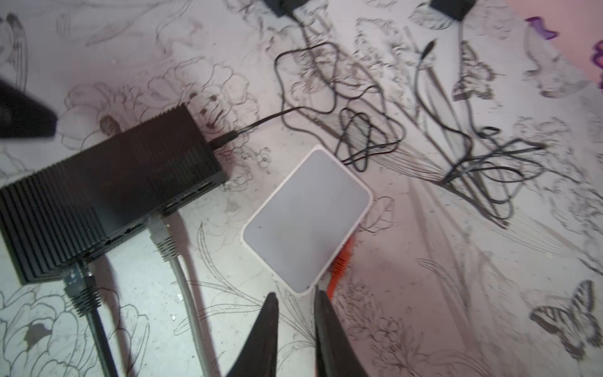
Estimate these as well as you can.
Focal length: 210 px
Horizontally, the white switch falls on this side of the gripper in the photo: right
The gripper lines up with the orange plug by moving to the right.
